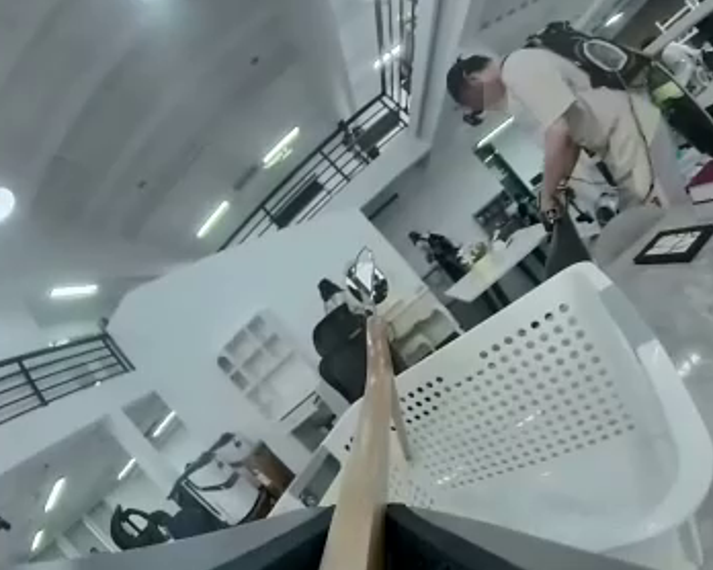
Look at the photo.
Operator: What's the 3D distance the basket seen at (582, 386) to the spot at (230, 212)?
Robot: Just about 8.5 metres.
Operator: From the spot at (318, 232), how far is the spot at (257, 306)?
Robot: approx 1.2 metres
Operator: Would you say the spot at (248, 156) sits under 20 metres away from the camera?
Robot: yes
Operator: Which one is less deep in the scene, the basket seen at (582, 386) or the spot at (230, 212)?
Robot: It looks like the basket seen at (582, 386) is nearer.
